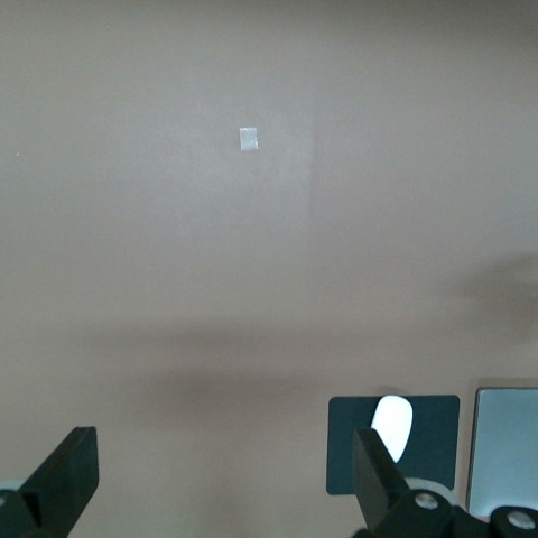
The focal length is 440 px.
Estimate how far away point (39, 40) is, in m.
0.582
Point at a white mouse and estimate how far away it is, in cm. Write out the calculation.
Location: (392, 415)
Edge pixels: (372, 420), (409, 432)
Apparent span = √((409 - 372)² + (432 - 420)²) = 39 px
Real span ≈ 6.0 cm
Distance = focal length × real span / apparent span = 440 × 6.0 / 39 = 67.7 cm
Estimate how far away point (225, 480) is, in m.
0.676
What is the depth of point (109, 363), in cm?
64.5
